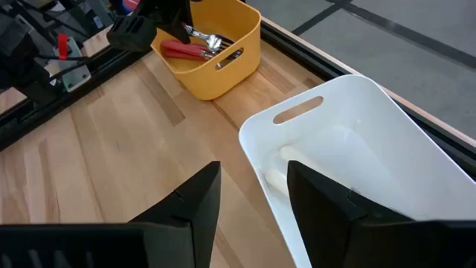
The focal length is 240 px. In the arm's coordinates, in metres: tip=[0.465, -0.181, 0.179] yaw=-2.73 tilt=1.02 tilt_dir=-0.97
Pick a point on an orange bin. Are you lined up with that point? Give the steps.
Orange bin: at (227, 18)
Spot straight below the gripper: (294, 246)
Gap right in the image: about -0.061 m
Gap up in the image: about 0.350 m
Image right, in the arm's axes = (cos(yaw), sin(yaw)) = (cos(-2.73), sin(-2.73)) = (-0.916, -0.400)
Image up, in the arm's axes = (-sin(yaw), cos(yaw)) = (0.400, -0.916)
Move = gap right * image right + gap up * image up = -0.061 * (-0.916, -0.400) + 0.350 * (0.400, -0.916) = (0.196, -0.296) m
Goal = tip + move = (0.465, -0.181) + (0.196, -0.296) = (0.661, -0.477) m
Distance to move = sqrt(0.196^2 + (-0.296)^2) = 0.355 m
Lined up (within 0.02 m)? 0.355 >= 0.02, so no
